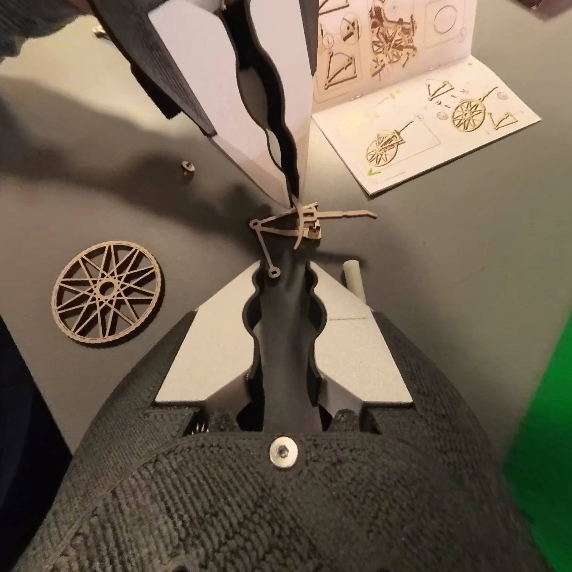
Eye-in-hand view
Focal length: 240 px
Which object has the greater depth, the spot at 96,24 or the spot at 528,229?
Of the spot at 96,24 and the spot at 528,229, the one sitting further away is the spot at 96,24.

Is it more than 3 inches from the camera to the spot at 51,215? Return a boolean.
true

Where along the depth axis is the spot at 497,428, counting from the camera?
The estimated depth of the spot at 497,428 from the camera is 5.1 inches.

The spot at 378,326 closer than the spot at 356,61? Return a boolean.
true

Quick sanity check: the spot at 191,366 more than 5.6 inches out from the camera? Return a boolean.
false

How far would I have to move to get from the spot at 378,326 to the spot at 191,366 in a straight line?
distance from the spot at 378,326 to the spot at 191,366 is roughly 2.6 inches

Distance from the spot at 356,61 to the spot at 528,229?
The Euclidean distance from the spot at 528,229 to the spot at 356,61 measures 7.0 inches.

